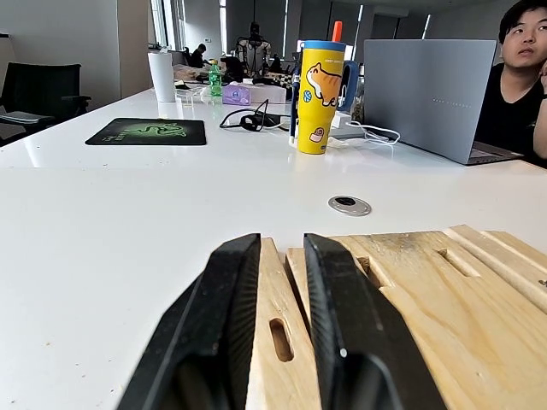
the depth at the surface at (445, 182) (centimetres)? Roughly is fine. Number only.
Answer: 47
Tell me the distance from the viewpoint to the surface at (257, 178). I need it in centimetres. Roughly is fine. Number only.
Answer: 43
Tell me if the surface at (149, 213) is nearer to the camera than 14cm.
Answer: No.
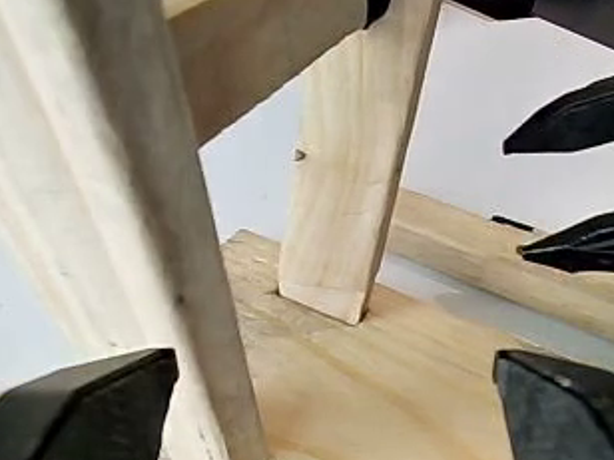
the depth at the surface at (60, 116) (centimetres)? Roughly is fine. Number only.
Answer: 9
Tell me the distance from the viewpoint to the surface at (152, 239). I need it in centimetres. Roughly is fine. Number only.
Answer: 11
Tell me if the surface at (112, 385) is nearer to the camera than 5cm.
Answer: No.
